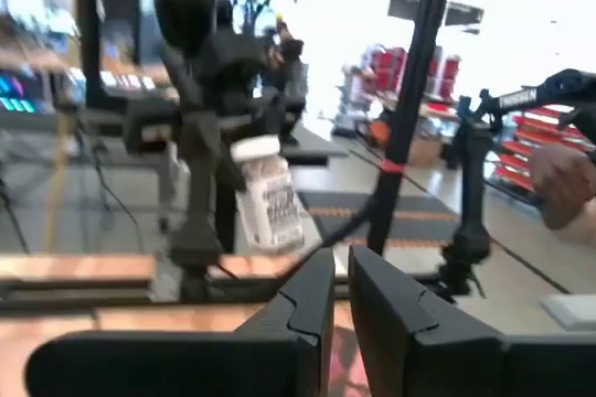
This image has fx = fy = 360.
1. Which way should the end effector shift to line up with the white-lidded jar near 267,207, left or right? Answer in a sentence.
From the hand's current position, the white-lidded jar near 267,207 is to the left.
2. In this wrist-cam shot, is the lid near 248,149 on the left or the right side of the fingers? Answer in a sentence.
To line up with the lid near 248,149, the gripper must shift left.
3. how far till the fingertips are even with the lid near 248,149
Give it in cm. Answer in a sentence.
Looking down the gripper's axis, the fingertips are behind the lid near 248,149 by 22.5 cm.
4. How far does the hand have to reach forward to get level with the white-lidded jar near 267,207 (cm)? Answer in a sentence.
The along-axis distance from the fingertips to the white-lidded jar near 267,207 works out to 20.6 cm.
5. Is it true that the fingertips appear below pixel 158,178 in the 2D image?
Yes.
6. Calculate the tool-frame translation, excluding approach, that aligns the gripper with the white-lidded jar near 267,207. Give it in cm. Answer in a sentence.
To center the white-lidded jar near 267,207 on the tool axis, the gripper moves 4.6 cm to the left and 6.0 cm down.
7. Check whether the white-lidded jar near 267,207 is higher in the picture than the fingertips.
Yes.
